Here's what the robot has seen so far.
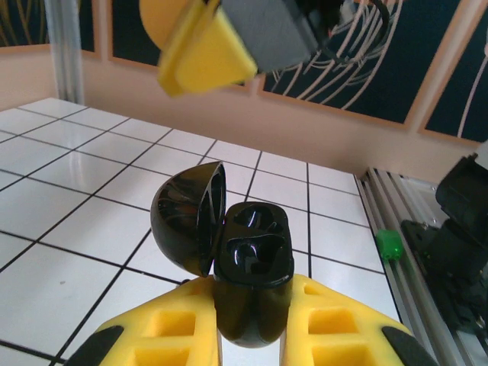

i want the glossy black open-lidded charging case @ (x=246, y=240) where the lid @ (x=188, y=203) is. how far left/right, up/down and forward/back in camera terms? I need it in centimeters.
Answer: 1.4 centimetres to the left; 1.0 centimetres up; 0.6 centimetres back
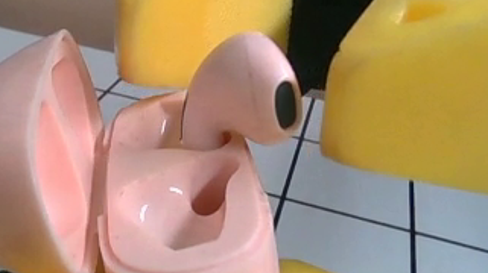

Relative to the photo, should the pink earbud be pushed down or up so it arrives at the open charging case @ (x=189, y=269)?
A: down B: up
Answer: A
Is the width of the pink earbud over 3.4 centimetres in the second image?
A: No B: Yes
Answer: A
